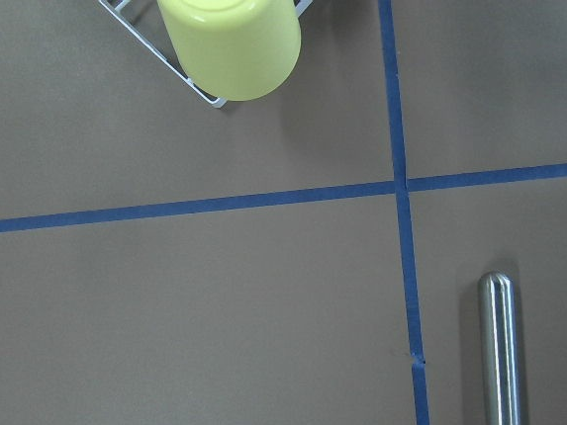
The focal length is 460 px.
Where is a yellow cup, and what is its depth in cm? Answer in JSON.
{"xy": [236, 46], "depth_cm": 21.7}
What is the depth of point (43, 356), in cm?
37.1
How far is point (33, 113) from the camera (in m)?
0.365
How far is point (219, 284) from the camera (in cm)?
36.1
